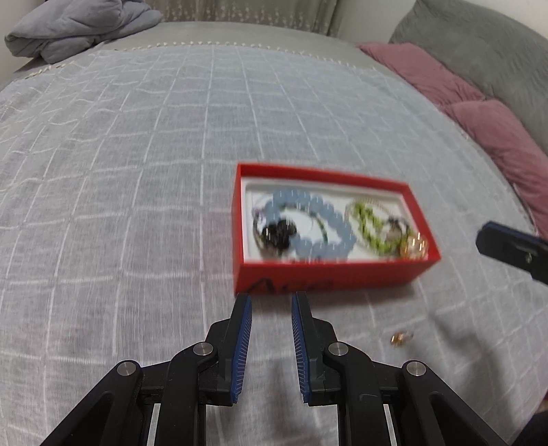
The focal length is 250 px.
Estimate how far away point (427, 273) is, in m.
0.234
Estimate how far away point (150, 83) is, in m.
0.345
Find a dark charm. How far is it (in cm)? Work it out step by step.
Position in the image: (274, 234)
Endpoints: (264, 227), (289, 240)
Apparent size = sqrt((289 - 264)^2 + (240 - 227)^2) = 28 px
True size: about 2.2 cm
Depth = focal length * true size / apparent size = 250 * 2.2 / 28 = 19.6 cm
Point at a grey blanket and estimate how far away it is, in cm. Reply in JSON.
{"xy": [122, 149], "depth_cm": 24.5}
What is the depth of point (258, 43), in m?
0.597
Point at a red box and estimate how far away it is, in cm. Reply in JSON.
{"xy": [253, 276], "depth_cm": 16.4}
